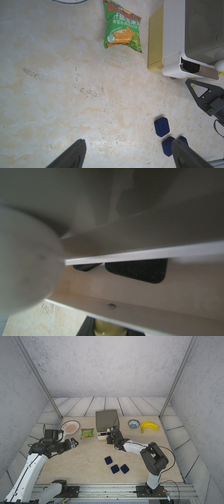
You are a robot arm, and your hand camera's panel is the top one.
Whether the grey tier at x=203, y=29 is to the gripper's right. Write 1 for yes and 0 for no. 1
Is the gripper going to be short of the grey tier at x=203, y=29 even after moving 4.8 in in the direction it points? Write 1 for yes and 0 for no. 1
